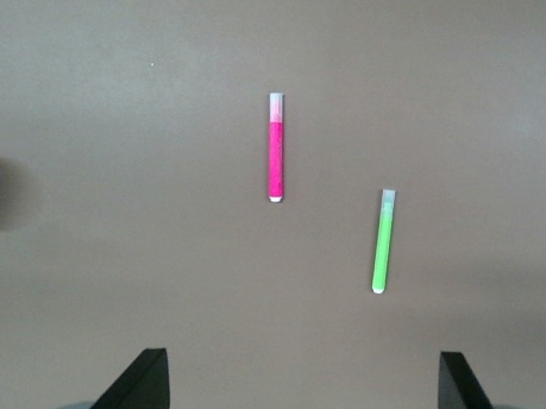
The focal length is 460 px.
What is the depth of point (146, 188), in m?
0.58
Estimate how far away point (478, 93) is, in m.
0.57
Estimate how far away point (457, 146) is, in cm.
57.7
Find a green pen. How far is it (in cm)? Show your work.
Pixel: (383, 240)
Edges: (378, 293), (389, 189)
Size in pixels = √((389 - 378)² + (293 - 189)²) = 105 px
True size ≈ 13.4 cm
Distance from the camera = focal length · true size / size in pixels = 460 · 13.4 / 105 = 58.7 cm
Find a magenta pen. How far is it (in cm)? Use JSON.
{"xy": [275, 146], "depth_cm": 56.4}
